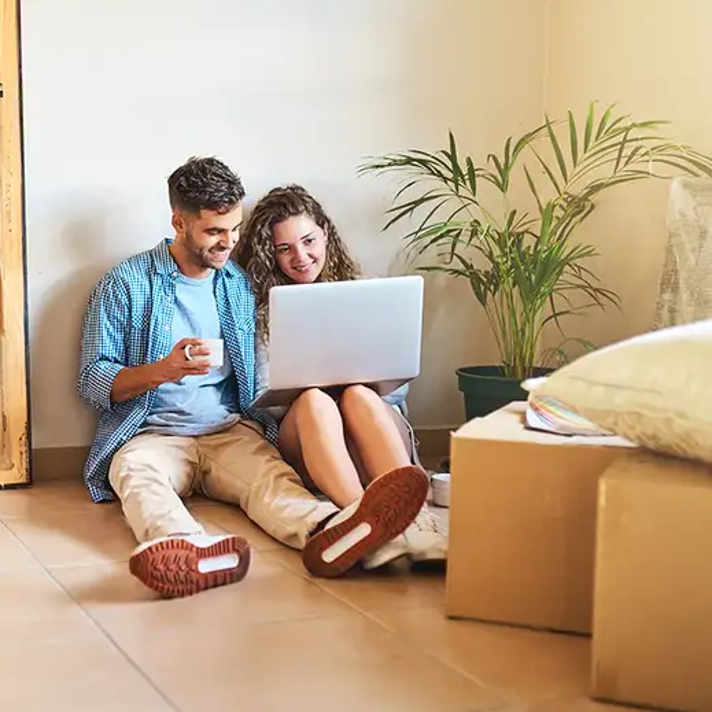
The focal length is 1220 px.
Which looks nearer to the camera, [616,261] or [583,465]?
[583,465]

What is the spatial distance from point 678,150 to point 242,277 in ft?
3.74

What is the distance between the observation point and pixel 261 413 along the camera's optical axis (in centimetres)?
302

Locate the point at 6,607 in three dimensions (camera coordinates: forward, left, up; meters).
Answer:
(2.08, 0.60, -0.43)

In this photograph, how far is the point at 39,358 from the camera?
3076mm

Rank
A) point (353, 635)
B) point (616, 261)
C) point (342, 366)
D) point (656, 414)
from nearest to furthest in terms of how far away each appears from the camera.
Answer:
point (656, 414) < point (353, 635) < point (342, 366) < point (616, 261)

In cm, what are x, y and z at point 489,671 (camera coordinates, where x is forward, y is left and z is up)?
(181, -20, -47)

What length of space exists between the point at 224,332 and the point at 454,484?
3.63 feet

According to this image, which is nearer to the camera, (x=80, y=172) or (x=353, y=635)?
(x=353, y=635)

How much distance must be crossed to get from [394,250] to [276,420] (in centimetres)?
68

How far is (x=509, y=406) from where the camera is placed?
229 cm

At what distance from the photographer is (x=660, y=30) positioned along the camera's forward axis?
3.13 metres

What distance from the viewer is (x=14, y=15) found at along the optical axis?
2.94 metres

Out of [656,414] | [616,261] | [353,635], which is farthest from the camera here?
[616,261]

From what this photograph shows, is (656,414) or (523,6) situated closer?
(656,414)

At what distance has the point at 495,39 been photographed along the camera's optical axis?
3450 mm

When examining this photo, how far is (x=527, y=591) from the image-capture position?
6.59 feet

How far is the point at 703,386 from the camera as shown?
1619mm

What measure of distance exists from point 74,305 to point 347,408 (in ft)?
2.73

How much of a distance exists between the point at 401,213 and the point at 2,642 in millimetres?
1798

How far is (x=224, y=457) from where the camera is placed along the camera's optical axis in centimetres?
282

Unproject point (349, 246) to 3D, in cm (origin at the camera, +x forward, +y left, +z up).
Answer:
(335, 2, 30)

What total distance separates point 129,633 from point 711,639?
90 cm
